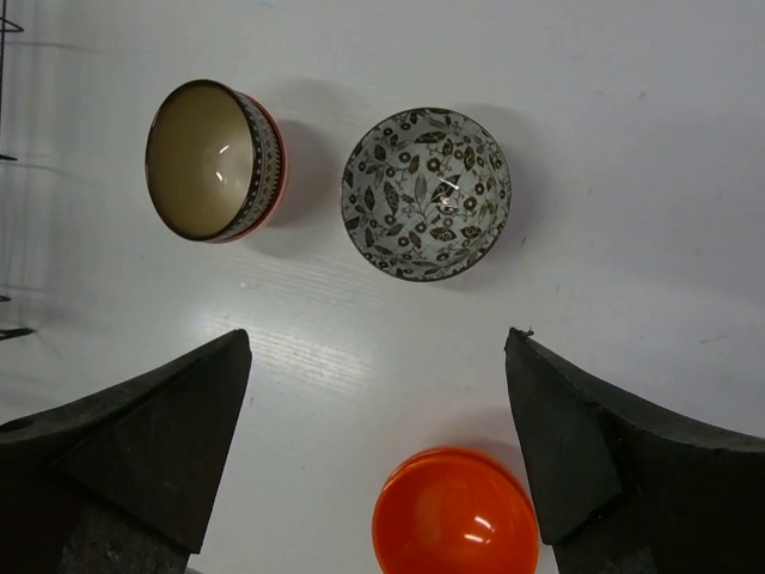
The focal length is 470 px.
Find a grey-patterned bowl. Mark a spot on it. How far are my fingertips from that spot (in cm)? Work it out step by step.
Where the fingertips would meet: at (374, 342), depth ≈ 14.9 cm
Grey-patterned bowl: at (426, 178), depth ≈ 36.3 cm
Ahead = object depth - fingertip depth = 36.3 - 14.9 = 21.4 cm
Right of the fingertips ≈ 3.2 cm
Down from the fingertips ≈ -10.0 cm
Distance = sqrt(ahead^2 + right^2 + down^2) = sqrt(21.4^2 + 3.2^2 + (-10.0)^2) = 23.8 cm
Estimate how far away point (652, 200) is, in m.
0.336
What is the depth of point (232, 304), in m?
0.419
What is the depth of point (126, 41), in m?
0.430
